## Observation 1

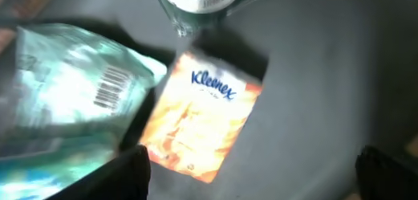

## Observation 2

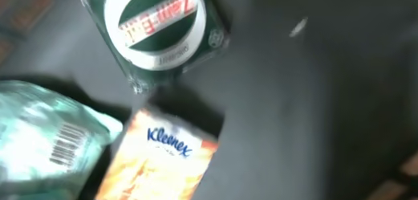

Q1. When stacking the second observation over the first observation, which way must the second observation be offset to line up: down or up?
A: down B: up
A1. B

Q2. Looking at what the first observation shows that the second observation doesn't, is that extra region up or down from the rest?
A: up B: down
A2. B

